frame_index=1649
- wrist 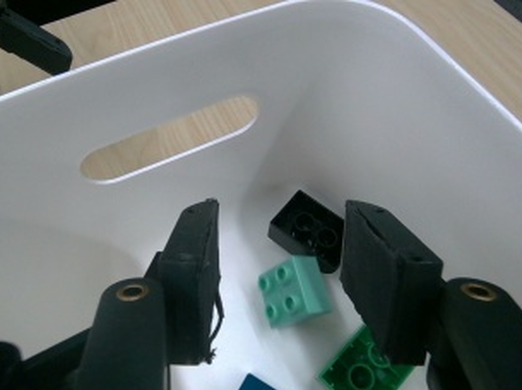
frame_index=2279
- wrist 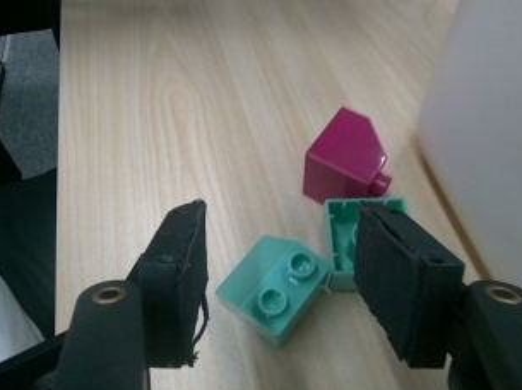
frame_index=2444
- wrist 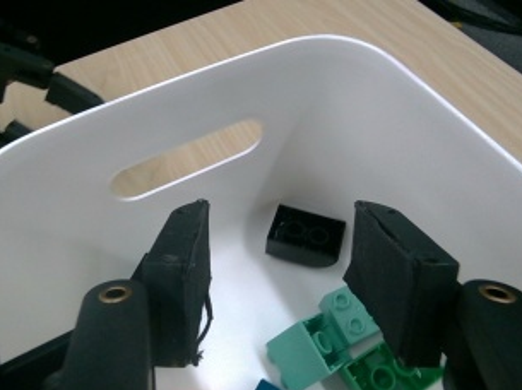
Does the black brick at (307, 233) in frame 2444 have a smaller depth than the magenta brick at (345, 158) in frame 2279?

Nope.

